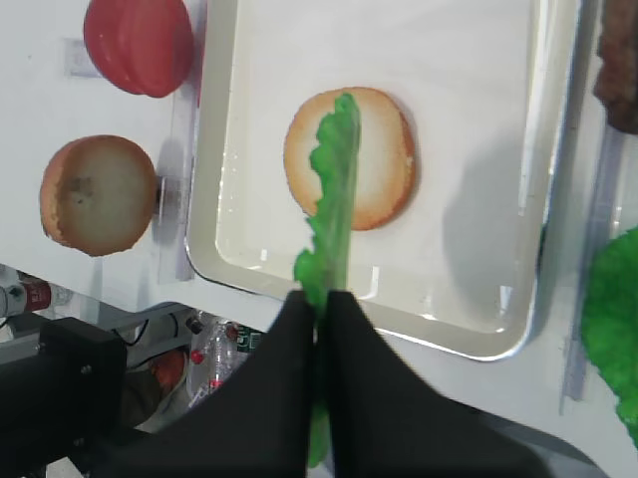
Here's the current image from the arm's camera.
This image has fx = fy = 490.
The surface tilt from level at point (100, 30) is 12 degrees.
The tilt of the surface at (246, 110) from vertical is 89 degrees.
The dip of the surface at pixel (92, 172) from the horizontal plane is 87 degrees.
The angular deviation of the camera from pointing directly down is 28 degrees.
